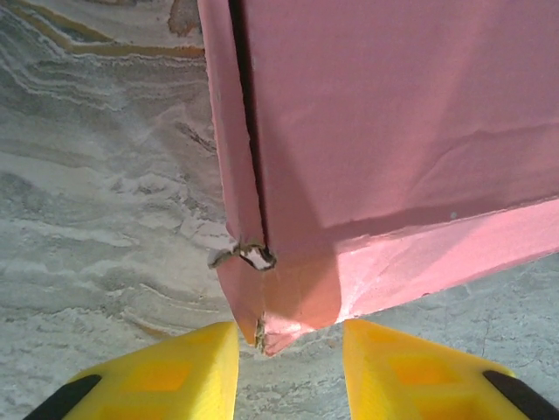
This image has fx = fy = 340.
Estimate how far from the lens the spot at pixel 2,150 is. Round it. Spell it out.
eight centimetres
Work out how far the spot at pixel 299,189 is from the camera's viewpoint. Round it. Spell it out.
seven centimetres
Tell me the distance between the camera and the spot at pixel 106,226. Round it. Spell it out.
nine centimetres
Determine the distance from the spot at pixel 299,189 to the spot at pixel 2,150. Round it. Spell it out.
seven centimetres
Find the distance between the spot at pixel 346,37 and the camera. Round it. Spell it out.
seven centimetres
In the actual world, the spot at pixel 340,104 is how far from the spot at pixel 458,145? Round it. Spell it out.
three centimetres
